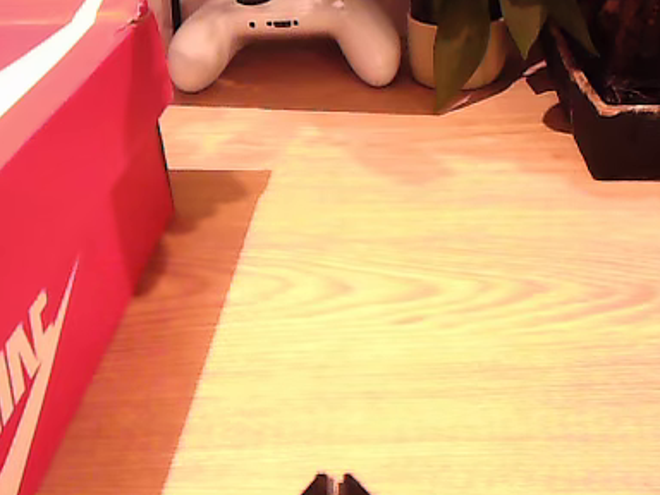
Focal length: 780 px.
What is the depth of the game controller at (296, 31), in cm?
52.6
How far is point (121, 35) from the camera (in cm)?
32.2
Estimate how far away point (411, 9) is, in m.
0.51
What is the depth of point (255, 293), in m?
0.36
